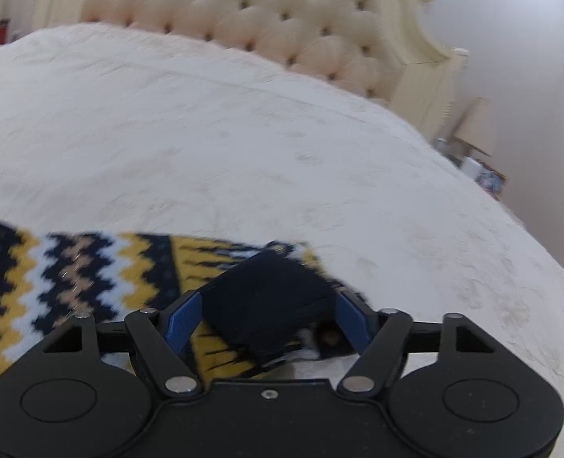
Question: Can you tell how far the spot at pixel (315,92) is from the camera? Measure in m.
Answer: 0.689 meters

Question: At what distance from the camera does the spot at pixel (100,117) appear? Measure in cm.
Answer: 30.7 centimeters

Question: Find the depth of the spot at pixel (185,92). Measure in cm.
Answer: 49.3 centimeters

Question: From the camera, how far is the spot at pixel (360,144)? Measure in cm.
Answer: 52.9 centimeters

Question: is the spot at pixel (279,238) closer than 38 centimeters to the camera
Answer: Yes

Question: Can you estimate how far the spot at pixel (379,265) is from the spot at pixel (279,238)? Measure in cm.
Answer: 9.5 centimeters

